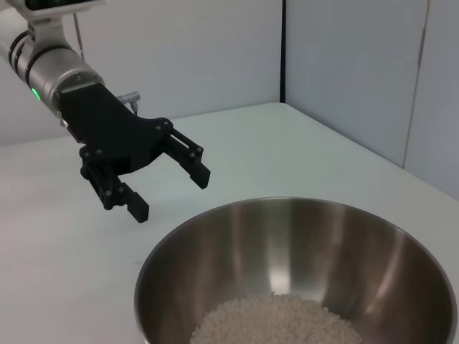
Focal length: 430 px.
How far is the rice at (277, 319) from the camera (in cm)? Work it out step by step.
Physical span ≈ 12.2 cm
Endpoints: (203, 319), (344, 319)
Apparent span = 344 - 203 = 141 px
Depth = focal length * physical span / apparent span = 430 * 12.2 / 141 = 37.2 cm
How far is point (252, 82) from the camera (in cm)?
92.6
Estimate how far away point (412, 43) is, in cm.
58.3
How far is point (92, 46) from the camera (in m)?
0.775
